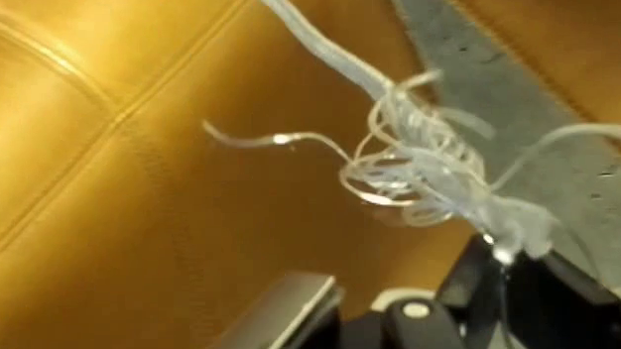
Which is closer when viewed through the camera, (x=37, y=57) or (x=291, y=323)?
(x=291, y=323)

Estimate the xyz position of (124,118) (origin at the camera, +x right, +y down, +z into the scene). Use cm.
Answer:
(-12.7, -3.8, 52.0)

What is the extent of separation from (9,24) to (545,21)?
323 mm

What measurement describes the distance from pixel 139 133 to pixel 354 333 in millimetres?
413

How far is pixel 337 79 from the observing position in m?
0.414

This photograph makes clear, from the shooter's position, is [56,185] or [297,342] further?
[56,185]

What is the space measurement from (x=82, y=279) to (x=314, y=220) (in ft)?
0.653

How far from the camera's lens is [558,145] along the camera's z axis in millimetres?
476

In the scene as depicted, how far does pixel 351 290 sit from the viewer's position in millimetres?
371

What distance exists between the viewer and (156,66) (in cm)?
50.3

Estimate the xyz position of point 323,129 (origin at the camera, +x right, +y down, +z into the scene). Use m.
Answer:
(0.008, -0.025, 0.413)

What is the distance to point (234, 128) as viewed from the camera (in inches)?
18.32

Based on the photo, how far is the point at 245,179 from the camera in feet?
1.467

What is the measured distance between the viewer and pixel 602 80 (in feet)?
1.106

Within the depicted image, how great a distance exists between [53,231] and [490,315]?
1.488 ft

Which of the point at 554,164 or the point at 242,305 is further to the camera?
the point at 554,164

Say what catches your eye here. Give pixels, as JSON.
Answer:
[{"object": "cord", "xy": [329, 50]}]

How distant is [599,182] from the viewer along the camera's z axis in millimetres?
450
